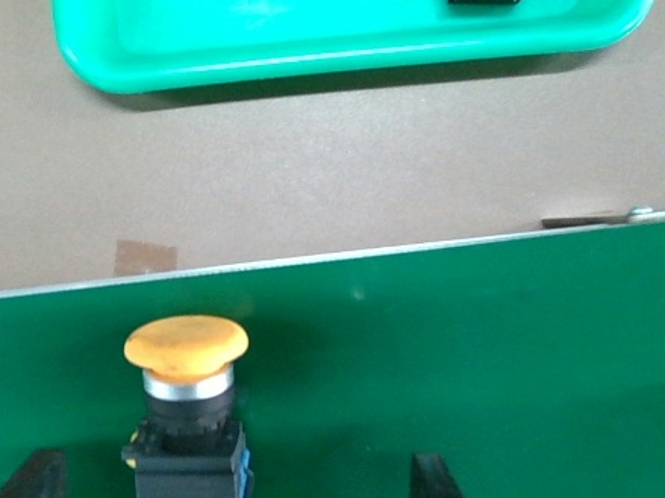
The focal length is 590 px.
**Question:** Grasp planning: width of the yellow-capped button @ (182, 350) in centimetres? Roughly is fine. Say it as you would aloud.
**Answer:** Four centimetres

